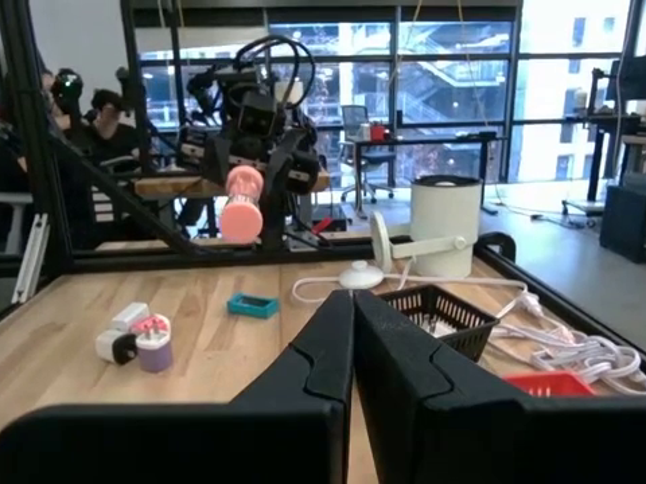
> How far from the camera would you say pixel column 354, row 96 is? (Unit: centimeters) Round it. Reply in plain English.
Pixel column 354, row 96 sits 442cm from the camera.
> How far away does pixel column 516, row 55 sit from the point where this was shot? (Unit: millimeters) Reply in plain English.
Pixel column 516, row 55 lies at roughly 4467mm from the camera.
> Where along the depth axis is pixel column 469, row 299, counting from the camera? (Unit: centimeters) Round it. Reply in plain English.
From the viewpoint of this photo, pixel column 469, row 299 is 61cm away.
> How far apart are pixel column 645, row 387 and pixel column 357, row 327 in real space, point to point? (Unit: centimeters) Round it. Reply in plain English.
The distance of pixel column 645, row 387 from pixel column 357, row 327 is about 44cm.
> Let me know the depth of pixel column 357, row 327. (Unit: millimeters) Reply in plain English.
The z-distance from the camera to pixel column 357, row 327 is 90mm.
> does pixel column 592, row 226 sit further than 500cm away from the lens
Nope.
